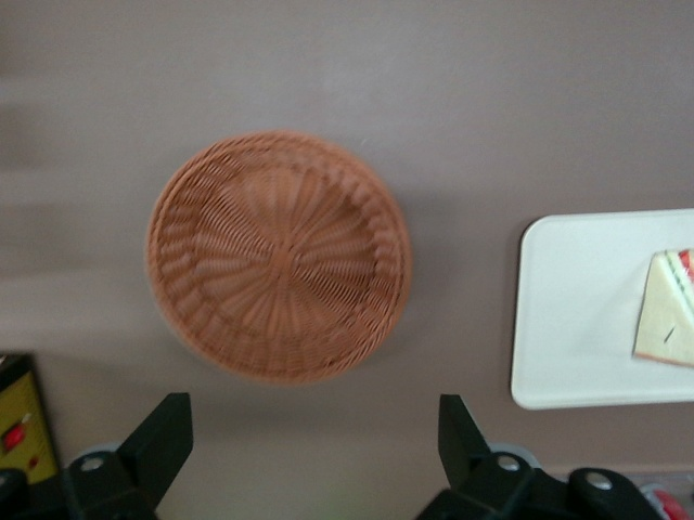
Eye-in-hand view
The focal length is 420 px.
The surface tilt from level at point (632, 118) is 0°.
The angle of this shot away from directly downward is 17°.
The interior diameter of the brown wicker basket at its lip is 0.28 m.
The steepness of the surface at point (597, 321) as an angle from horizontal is 0°.
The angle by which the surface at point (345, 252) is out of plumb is 86°.
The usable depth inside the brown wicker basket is 0.05 m.
